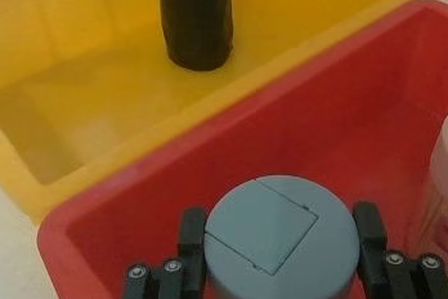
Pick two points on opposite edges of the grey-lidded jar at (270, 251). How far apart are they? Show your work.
True size ~ 4.7 cm
Opposite edges: (205, 253), (358, 250)
Size in pixels = sqrt((358 - 205)**2 + (253 - 250)**2) = 153 px
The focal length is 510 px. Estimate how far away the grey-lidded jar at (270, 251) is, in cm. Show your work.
Distance = focal length * true size / size in pixels = 510 * 4.7 / 153 = 15.7 cm
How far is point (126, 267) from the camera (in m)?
0.210
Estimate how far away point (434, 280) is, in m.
0.142
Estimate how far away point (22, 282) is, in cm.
23.3
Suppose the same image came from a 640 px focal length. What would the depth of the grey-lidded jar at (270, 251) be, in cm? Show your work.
Distance = focal length * true size / size in pixels = 640 * 4.7 / 153 = 19.7 cm
